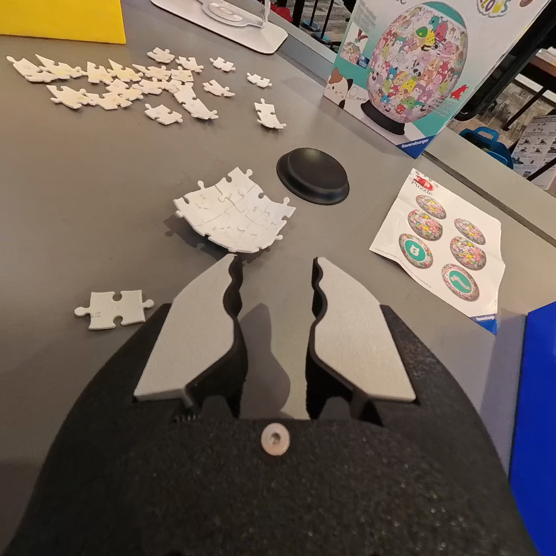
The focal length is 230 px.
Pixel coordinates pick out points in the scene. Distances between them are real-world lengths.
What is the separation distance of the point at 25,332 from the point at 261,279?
14.9cm

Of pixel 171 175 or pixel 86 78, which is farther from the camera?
pixel 86 78

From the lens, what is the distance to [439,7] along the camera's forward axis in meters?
0.269

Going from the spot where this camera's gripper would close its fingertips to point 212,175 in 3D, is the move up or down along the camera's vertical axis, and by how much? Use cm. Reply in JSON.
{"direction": "up", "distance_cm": 9.5}

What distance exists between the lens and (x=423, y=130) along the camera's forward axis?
1.127ft

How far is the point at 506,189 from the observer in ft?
1.323

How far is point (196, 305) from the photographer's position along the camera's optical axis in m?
0.090

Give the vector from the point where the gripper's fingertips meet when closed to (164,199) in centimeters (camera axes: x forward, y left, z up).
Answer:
(6.4, 10.0, 5.9)

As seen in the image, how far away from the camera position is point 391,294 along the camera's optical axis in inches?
8.70

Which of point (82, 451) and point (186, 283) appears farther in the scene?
point (186, 283)

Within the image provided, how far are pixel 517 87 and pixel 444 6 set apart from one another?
598.8cm

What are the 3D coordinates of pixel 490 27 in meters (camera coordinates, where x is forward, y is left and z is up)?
(0.255, -0.233, 0.274)

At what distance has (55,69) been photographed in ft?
0.818

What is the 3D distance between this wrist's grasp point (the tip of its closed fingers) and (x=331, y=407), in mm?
96

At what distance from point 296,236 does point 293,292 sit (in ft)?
0.199

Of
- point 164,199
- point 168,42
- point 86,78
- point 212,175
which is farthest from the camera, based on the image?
point 168,42

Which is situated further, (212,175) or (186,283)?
(212,175)

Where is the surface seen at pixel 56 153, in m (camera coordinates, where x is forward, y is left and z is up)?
(0.201, 0.191, 0.108)

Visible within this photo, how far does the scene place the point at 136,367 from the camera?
0.220 ft

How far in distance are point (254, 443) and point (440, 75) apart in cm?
44.2

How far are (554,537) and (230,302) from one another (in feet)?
0.709

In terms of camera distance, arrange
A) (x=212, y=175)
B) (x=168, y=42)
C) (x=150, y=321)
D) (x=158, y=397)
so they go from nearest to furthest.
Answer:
(x=158, y=397), (x=150, y=321), (x=212, y=175), (x=168, y=42)

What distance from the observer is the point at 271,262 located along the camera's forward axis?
0.670 ft

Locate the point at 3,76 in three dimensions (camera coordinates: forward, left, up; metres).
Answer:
(0.228, 0.269, 0.196)

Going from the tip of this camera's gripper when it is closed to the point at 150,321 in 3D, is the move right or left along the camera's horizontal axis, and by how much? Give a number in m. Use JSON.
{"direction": "left", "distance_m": 0.044}

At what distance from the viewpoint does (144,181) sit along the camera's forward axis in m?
0.211

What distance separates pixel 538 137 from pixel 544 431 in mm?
2334
